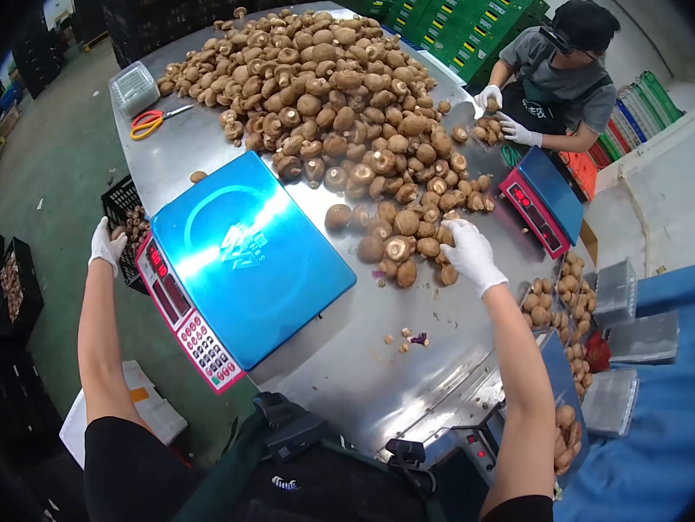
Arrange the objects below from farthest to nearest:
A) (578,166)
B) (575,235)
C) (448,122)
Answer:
(578,166)
(448,122)
(575,235)

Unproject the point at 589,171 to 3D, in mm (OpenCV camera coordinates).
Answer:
(1589, -600, 1132)

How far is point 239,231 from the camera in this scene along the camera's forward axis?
380mm

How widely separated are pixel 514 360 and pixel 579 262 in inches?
26.51

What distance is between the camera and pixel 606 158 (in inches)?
54.05

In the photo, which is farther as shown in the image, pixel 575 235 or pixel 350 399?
pixel 575 235

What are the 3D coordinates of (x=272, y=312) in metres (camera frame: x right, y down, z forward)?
(-0.108, 0.073, 0.364)

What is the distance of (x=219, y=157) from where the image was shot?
525 mm

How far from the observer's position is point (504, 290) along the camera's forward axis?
34.8 centimetres

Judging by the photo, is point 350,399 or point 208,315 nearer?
point 208,315

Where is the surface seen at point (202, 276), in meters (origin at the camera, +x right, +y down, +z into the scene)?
(-0.216, 0.023, 0.355)

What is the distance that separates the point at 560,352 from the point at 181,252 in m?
0.734

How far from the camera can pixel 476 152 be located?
724 millimetres

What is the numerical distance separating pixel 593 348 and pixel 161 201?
1335 mm

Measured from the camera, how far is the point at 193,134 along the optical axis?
1.733 ft

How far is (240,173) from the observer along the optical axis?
1.338 feet

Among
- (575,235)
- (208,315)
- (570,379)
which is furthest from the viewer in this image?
(575,235)

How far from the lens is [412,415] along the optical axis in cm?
47.5

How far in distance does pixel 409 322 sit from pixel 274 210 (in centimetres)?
33.6

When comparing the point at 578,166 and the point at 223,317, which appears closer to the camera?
the point at 223,317

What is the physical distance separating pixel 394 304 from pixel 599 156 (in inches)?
94.80

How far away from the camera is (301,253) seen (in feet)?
1.298

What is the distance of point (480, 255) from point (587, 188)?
4.990 feet
